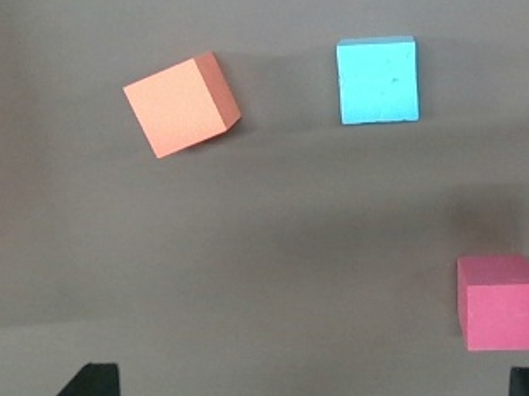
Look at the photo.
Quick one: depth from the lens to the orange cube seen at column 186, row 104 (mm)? 496mm
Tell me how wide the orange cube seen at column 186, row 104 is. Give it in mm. 72mm
